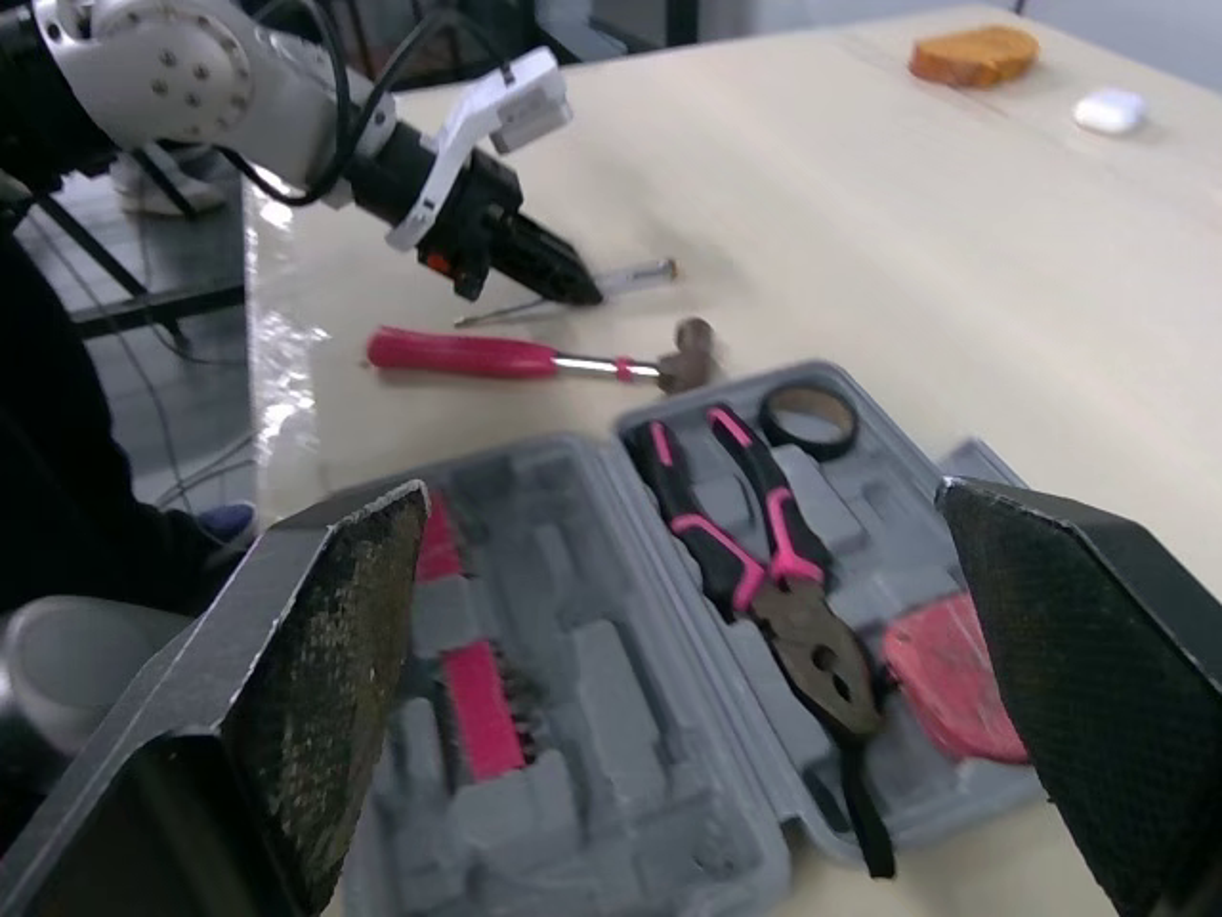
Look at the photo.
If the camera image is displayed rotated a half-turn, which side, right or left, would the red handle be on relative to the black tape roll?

right

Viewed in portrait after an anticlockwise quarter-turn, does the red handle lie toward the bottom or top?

bottom

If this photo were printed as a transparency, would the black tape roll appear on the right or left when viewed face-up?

right

